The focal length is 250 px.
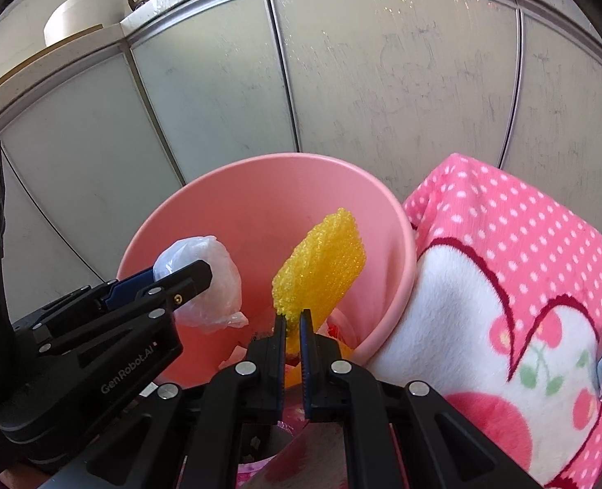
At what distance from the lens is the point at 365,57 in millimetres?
300

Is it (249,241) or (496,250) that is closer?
(496,250)

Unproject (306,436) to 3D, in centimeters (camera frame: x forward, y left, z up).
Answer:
(8.6, -0.3, -8.2)

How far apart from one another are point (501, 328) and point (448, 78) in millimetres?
362

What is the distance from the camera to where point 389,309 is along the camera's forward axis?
0.376 feet

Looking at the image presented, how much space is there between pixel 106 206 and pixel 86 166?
112 millimetres

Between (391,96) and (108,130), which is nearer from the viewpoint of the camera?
(391,96)

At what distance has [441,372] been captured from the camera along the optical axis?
0.096m

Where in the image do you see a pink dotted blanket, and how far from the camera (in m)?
(495, 271), 0.125 m

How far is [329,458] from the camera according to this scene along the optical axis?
0.075 m

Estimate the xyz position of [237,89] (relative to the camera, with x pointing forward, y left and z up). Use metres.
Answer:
(0.408, 0.118, 0.300)

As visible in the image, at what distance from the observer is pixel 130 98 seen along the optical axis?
1.383 ft

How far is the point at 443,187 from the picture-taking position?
0.647 feet

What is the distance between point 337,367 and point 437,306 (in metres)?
0.072

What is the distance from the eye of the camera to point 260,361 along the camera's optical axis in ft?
0.263

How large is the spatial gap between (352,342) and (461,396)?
0.165 meters

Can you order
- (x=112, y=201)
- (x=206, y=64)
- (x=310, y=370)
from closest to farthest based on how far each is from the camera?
(x=310, y=370), (x=206, y=64), (x=112, y=201)

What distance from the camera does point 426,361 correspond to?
0.099 meters
